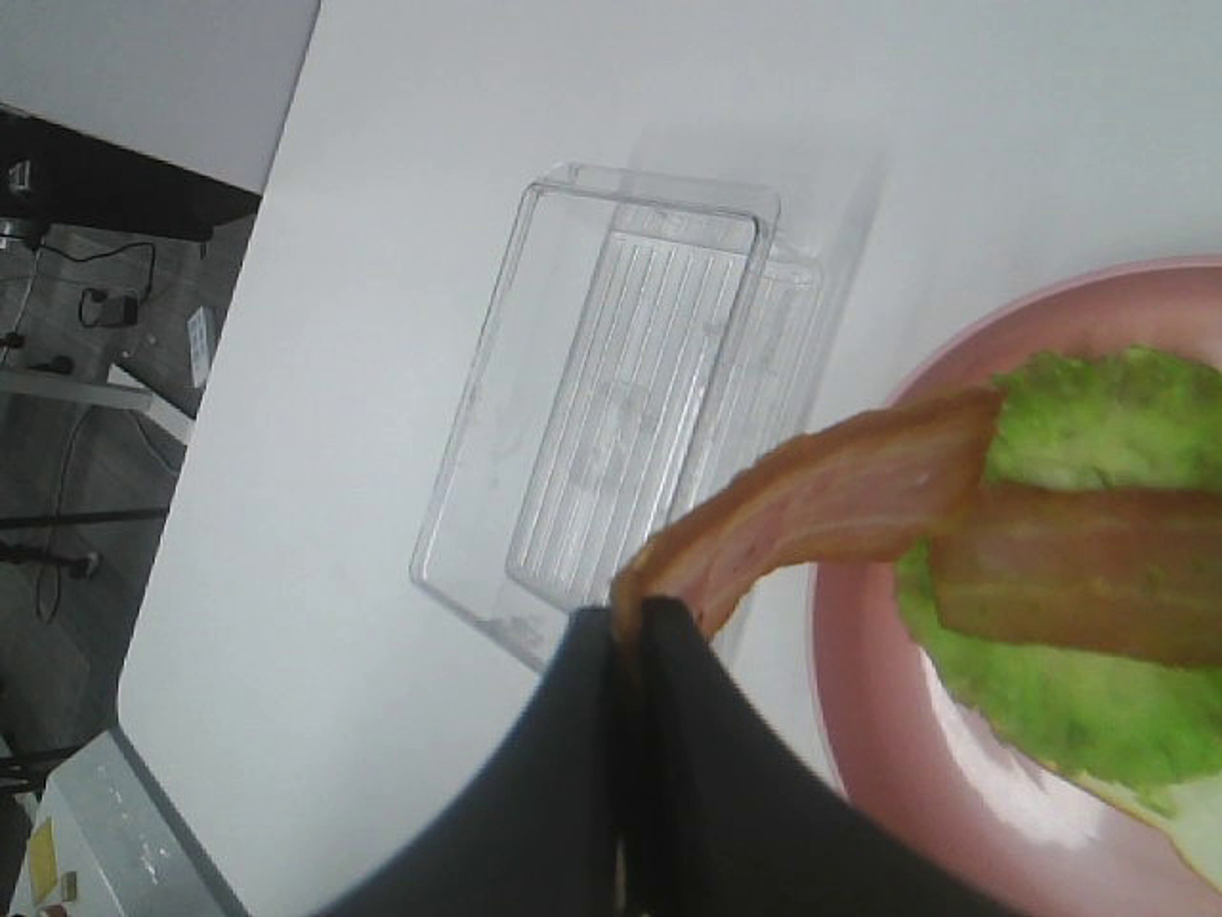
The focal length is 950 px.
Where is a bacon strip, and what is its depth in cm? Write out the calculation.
Location: (1110, 572)
Endpoints: (1074, 647), (1079, 492)
Apparent span = √((1079 − 1074)² + (647 − 492)²) = 155 px
Physical span ≈ 4.2 cm
Distance = focal length × physical span ÷ apparent span = 950 × 4.2 ÷ 155 = 25.7 cm
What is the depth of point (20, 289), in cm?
319.1
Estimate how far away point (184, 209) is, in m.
1.439
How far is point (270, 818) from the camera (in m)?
0.556
